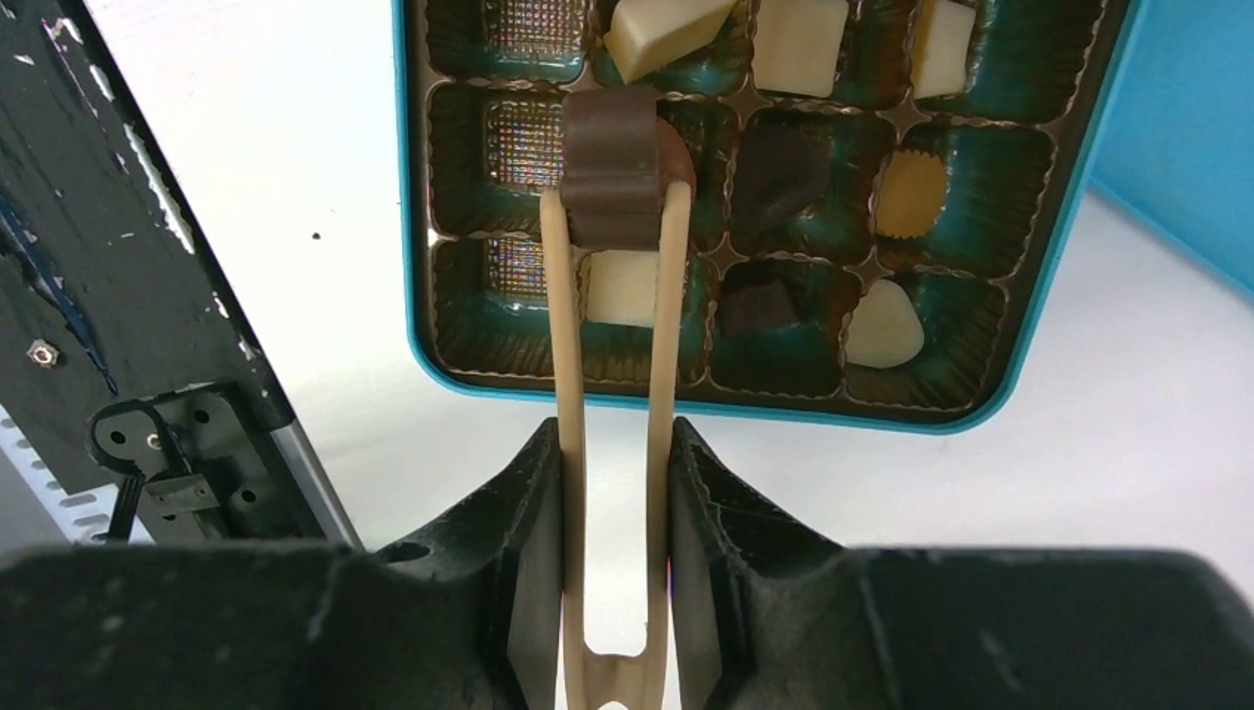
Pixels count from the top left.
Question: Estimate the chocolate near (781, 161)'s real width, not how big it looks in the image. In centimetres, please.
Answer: 2.8 cm

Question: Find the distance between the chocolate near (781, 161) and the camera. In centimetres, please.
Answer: 18.8 cm

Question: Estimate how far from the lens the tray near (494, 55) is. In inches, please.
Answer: 7.4 in

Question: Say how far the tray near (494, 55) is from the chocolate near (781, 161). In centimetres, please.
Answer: 9.0 cm

